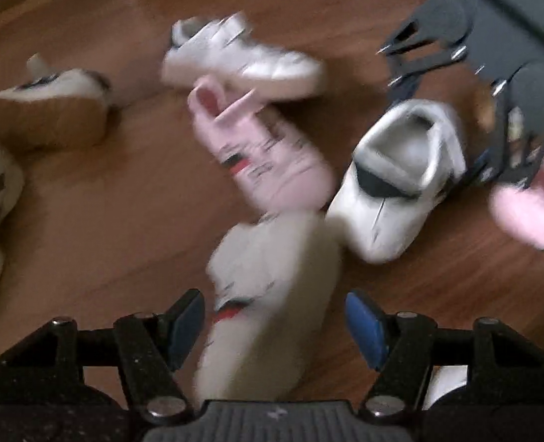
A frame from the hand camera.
how about the floor at (89, 39), is it farther than 0.23 m from the camera
Write 1 for yes and 0 for no.
=> 1
Please tell me the depth of point (395, 303) as seen from the camera. Tell me briefly.
=> It's 0.248 m away.
what's the real distance the floor at (89, 39) to point (395, 303)
Tell me briefly.
=> About 0.499 m.
What's the z-distance of point (184, 326) from the camera? Tell me briefly.
=> That's 0.113 m.
Is point (446, 310) in front of point (144, 19), as seen from the camera? Write 1 for yes and 0 for no.
=> 1
